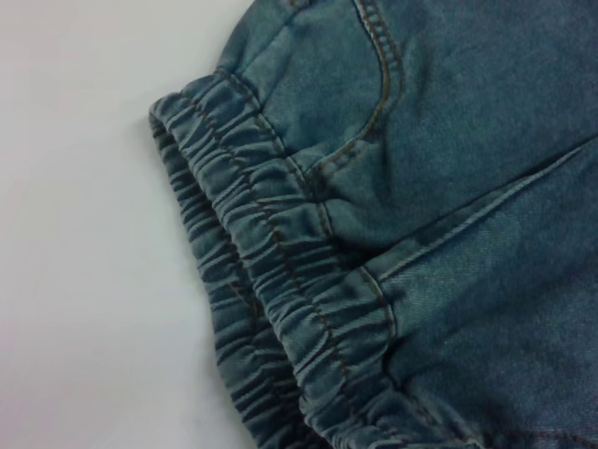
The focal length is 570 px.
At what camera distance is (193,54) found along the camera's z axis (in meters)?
0.29

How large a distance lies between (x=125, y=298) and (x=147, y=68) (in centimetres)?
11.8

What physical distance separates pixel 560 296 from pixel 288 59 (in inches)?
6.36

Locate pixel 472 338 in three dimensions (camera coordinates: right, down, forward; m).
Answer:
(0.073, 0.045, 0.234)

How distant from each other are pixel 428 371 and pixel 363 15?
176 mm

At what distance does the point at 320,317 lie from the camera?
222 millimetres

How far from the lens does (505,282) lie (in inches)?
9.30

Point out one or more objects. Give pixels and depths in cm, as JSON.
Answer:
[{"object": "waist", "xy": [281, 291], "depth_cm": 23.4}]

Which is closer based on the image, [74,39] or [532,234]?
[532,234]

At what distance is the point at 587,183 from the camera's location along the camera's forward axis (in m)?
0.24

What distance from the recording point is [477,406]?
23.0cm

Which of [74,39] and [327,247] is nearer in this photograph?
[327,247]

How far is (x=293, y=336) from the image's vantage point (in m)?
0.22

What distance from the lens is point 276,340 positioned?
23.5 cm

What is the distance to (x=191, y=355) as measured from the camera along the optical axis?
0.24 m

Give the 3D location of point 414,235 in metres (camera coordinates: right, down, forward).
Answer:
(0.051, 0.003, 0.239)

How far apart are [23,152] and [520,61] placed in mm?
245
